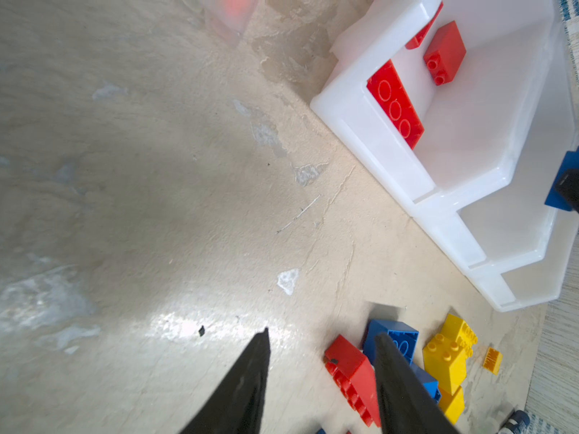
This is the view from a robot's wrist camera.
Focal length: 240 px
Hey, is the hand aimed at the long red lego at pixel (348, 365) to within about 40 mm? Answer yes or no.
no

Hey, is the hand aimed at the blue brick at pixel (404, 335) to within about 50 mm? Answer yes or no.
no

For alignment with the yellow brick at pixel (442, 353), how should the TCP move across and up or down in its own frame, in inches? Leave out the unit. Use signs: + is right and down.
[5.3, 6.3]

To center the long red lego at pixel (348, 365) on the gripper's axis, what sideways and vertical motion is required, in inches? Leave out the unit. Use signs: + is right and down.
[0.8, 3.4]

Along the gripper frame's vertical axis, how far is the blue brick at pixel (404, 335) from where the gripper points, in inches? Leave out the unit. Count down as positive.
4.3

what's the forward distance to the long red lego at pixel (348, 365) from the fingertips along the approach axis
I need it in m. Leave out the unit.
0.050

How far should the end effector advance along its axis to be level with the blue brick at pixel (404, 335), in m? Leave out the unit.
0.090

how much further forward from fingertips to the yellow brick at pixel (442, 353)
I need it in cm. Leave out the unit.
10.7

